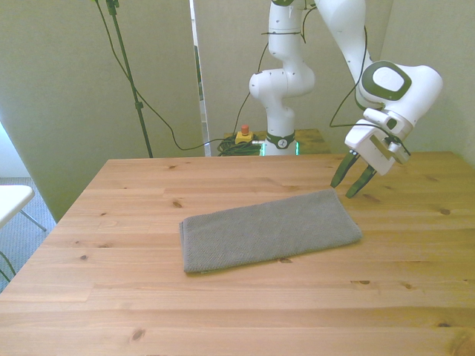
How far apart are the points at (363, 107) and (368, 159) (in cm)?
18.4
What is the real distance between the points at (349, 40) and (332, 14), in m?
0.095
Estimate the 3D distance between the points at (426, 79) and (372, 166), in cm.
23.4
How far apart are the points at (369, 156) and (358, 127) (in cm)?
8.6
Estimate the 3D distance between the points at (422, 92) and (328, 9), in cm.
30.7
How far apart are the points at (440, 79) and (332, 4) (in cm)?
31.1
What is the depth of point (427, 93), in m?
0.665
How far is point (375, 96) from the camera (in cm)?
70.3
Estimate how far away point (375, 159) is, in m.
0.728
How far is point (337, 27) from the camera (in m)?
0.758
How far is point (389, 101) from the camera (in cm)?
69.6
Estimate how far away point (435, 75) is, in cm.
66.5
